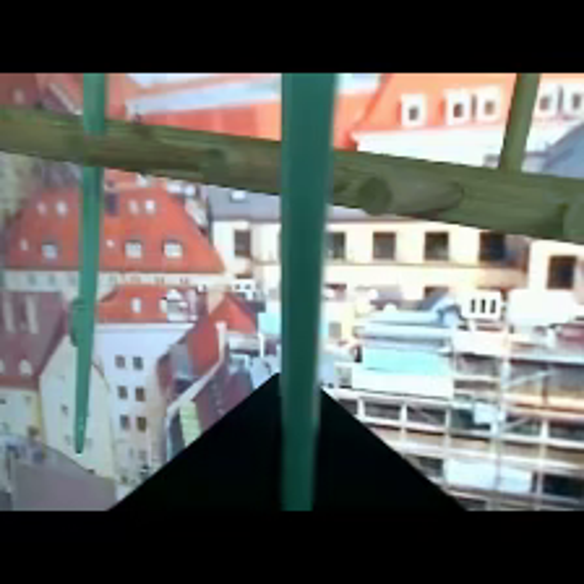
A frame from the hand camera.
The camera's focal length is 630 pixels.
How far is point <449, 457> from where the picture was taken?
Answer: 240 millimeters from the camera.
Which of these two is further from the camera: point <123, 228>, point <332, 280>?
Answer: Point <123, 228>, by depth.
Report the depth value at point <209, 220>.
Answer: Maybe 272 millimeters.
